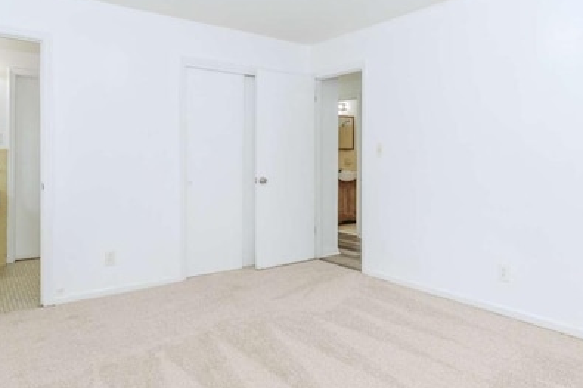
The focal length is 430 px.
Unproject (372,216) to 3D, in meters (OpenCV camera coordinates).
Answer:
(0.77, 0.20, 3.99)

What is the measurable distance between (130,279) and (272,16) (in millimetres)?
2506

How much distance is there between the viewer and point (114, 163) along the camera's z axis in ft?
11.8

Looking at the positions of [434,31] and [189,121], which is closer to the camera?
[434,31]

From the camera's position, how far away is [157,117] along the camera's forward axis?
377cm

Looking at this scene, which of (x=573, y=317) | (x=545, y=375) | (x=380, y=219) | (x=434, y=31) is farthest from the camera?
(x=380, y=219)

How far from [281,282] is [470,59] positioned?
243 cm

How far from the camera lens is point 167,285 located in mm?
3881

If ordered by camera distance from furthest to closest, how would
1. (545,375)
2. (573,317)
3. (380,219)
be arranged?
(380,219), (573,317), (545,375)

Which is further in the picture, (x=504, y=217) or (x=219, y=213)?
(x=219, y=213)

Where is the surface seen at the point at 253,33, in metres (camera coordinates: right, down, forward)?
(-0.36, -1.59, 4.22)

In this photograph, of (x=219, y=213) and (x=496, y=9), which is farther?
(x=219, y=213)

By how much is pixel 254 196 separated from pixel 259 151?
47 centimetres

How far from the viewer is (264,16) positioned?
12.1 ft

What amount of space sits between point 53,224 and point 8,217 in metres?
1.81

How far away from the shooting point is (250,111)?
440cm

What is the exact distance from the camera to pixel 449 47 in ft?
10.5

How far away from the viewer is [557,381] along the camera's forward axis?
208 cm

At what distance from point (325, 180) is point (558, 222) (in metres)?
2.62

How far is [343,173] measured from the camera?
679cm

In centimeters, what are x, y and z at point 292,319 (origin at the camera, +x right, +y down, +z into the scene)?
(3, 84, 302)

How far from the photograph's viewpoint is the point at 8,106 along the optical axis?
4.77m

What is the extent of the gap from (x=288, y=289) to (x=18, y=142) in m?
3.38
